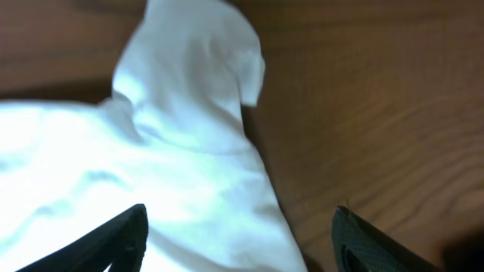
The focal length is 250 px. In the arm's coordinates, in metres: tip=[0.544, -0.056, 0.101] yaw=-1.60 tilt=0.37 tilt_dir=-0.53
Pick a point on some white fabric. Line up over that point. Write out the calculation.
White fabric: at (152, 148)
Going straight down, the gripper lands at: (216, 165)
Error right in the picture ≈ -0.048 m
Error up in the picture ≈ 0.015 m
Picture right, in the arm's axes = (cos(yaw), sin(yaw)) = (cos(-1.60), sin(-1.60)) = (-0.029, -1.000)
Picture up, in the arm's axes = (-sin(yaw), cos(yaw)) = (1.000, -0.029)
Move = error right × picture right + error up × picture up = -0.048 × (-0.029, -1.000) + 0.015 × (1.000, -0.029) = (0.016, 0.048) m
Target = tip + move = (0.544, -0.056) + (0.016, 0.048) = (0.560, -0.008) m
Length of the move = √(0.016² + 0.048²) = 0.051 m
Lined up already (within 0.02 m)? 0.051 ≥ 0.02, so no
